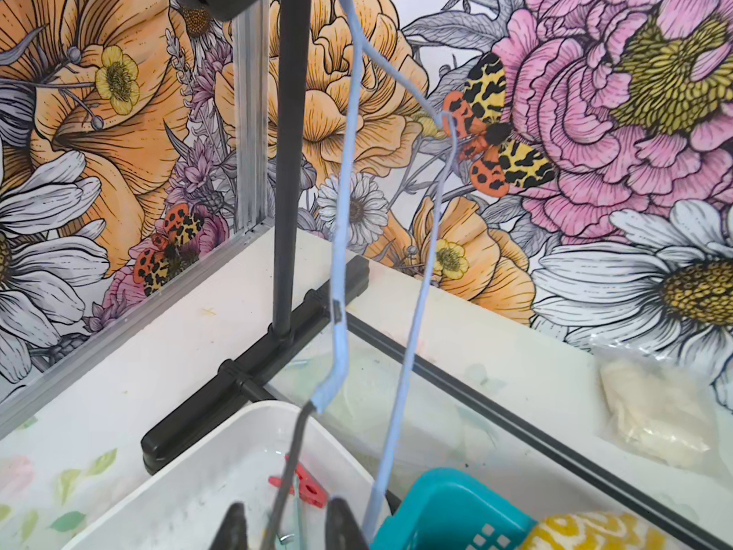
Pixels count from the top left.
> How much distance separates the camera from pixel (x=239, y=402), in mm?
397
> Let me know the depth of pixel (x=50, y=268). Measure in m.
0.384
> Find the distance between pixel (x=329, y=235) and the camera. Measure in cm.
69.8
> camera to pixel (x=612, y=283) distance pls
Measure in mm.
552
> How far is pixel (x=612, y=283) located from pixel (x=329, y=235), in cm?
39.6
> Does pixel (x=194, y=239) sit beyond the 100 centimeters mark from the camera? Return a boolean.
false
